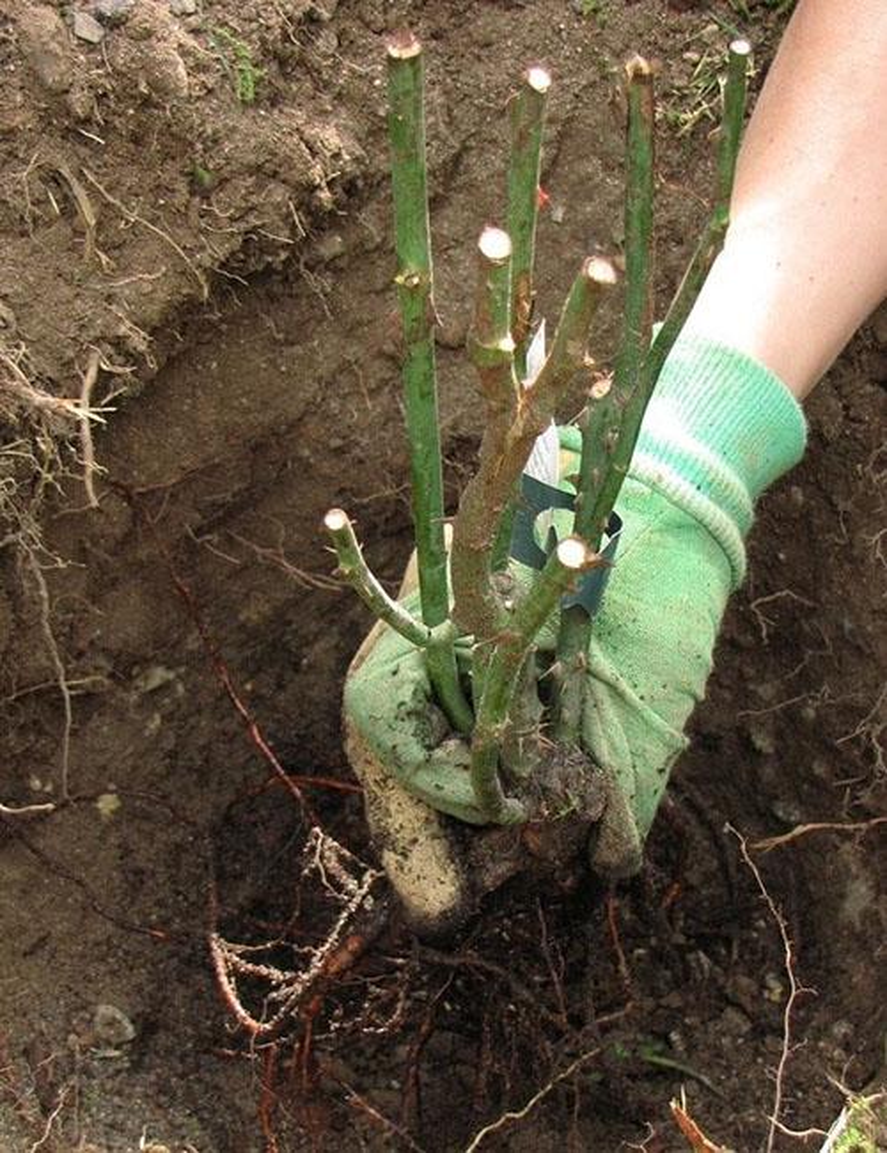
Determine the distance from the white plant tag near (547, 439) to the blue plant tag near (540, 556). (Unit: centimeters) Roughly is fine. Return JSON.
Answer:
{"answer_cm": 4}
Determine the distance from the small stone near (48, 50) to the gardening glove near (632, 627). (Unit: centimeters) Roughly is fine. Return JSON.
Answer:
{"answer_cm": 28}
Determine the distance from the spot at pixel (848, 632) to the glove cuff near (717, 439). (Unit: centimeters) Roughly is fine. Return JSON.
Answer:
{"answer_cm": 14}
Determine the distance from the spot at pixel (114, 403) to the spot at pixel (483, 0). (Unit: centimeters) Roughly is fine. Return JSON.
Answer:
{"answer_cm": 21}
